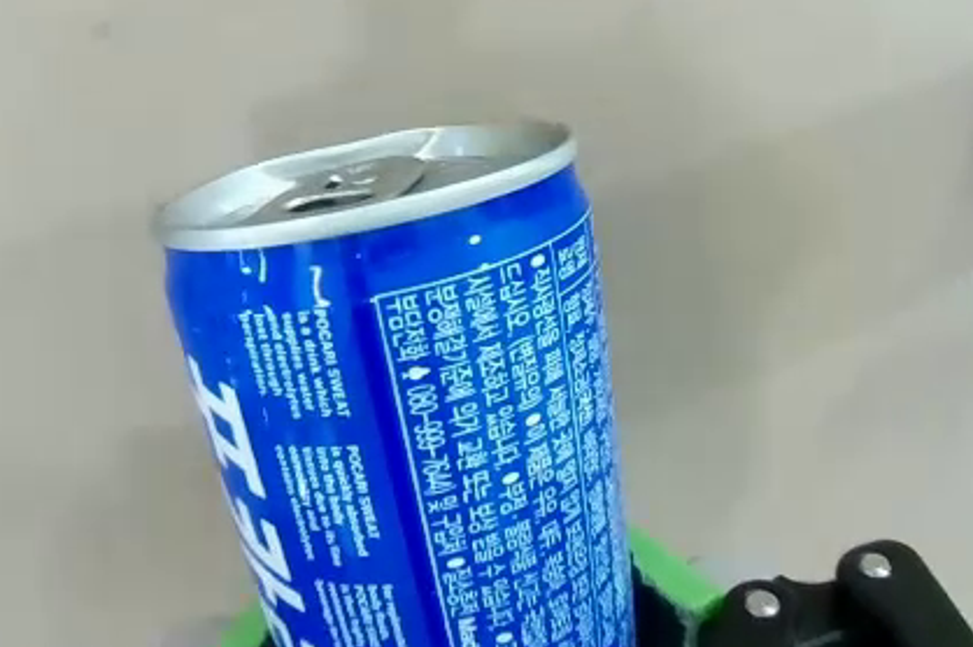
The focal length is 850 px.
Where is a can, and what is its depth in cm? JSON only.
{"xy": [389, 299], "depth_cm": 8.3}
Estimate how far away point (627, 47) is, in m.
0.16
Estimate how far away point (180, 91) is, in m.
0.15
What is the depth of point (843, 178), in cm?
16.8
